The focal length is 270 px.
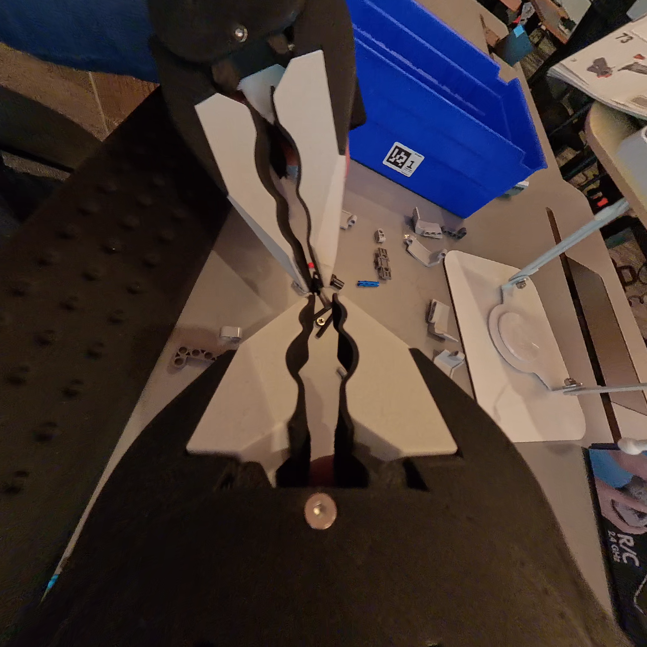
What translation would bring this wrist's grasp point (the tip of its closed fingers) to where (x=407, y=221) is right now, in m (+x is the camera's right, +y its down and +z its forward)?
(0.105, -0.113, 0.188)

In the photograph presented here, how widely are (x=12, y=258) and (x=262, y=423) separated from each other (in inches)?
7.49

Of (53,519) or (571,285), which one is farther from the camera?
(571,285)

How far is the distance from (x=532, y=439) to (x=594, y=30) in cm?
271.9

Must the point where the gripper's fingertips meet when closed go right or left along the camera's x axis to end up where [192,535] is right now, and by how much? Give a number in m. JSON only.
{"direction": "left", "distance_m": 0.023}

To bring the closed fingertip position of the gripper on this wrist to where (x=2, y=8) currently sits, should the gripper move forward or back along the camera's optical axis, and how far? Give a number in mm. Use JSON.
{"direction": "forward", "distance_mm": 42}

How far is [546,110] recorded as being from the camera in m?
1.911

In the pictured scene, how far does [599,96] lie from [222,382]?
35.0 cm

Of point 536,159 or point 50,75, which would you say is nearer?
point 536,159

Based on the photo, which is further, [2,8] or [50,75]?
[50,75]

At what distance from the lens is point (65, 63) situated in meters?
0.231

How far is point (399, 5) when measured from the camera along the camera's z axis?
0.353 m

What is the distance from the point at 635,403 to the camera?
15.08 inches

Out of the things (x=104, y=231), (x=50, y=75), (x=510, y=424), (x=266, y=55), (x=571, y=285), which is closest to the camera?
(x=266, y=55)

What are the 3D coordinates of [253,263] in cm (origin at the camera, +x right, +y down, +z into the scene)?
(-6.0, -5.2, 23.4)

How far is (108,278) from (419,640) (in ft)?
0.682

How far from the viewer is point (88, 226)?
17.5 centimetres

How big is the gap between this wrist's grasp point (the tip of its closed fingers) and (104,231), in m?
0.152

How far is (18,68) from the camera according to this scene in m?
1.060

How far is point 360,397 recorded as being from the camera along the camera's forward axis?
0.076m

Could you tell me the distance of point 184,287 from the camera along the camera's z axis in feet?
0.628

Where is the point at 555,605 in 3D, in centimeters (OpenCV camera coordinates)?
(3.4, 4.1, 3.9)

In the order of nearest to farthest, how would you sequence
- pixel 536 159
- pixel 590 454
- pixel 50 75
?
pixel 590 454, pixel 536 159, pixel 50 75

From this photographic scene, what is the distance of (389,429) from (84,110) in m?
1.687

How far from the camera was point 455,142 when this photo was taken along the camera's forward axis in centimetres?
29.9

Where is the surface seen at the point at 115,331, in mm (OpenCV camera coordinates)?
(-121, 5, 158)

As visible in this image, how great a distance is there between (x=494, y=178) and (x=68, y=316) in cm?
42.6
